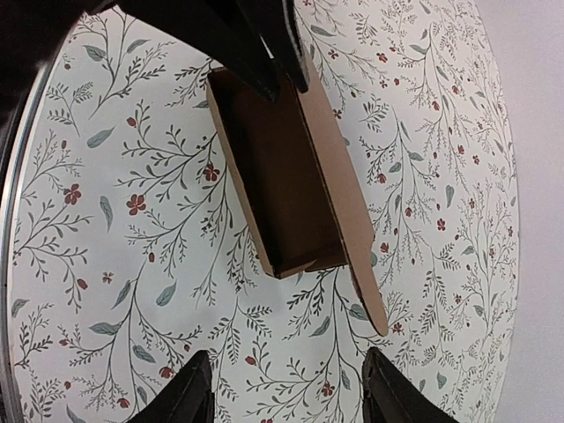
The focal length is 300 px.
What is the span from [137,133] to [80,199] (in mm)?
80

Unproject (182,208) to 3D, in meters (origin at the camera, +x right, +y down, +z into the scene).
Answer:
(-0.089, -0.001, 0.255)

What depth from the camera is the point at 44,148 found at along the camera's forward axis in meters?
0.217

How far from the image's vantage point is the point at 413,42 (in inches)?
15.18

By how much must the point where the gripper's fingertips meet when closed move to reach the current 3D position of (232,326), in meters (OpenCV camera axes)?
(-0.048, 0.053, 0.163)

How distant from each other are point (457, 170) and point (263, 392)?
0.374 meters

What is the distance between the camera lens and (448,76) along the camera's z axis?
40.2cm

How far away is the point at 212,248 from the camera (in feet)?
0.853

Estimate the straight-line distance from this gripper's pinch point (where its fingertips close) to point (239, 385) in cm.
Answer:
19.9

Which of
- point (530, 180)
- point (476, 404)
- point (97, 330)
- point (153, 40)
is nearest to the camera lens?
point (97, 330)

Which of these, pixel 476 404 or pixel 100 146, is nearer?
pixel 100 146

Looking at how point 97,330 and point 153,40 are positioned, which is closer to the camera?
point 97,330

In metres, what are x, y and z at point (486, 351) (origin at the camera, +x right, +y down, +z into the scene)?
(0.321, 0.224, 0.365)

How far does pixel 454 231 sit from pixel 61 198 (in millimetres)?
452

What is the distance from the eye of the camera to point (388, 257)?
12.50 inches

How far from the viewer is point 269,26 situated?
0.089m

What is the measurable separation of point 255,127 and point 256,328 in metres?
0.188

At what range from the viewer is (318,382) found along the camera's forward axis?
275 millimetres

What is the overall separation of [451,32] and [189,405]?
63.0 cm

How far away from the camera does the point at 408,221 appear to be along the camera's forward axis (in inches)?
13.11

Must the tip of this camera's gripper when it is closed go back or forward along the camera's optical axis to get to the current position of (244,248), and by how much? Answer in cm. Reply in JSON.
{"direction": "forward", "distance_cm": 17.6}

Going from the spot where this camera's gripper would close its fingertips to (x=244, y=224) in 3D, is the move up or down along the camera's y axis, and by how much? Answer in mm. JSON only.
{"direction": "up", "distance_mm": 39}

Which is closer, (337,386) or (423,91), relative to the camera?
(337,386)

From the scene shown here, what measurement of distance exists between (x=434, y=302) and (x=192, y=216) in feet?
0.997

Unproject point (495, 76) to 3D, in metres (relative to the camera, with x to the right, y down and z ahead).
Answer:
(0.433, -0.272, 0.465)

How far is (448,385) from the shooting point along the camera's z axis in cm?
33.3

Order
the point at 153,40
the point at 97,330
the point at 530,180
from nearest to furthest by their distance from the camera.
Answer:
the point at 97,330, the point at 153,40, the point at 530,180
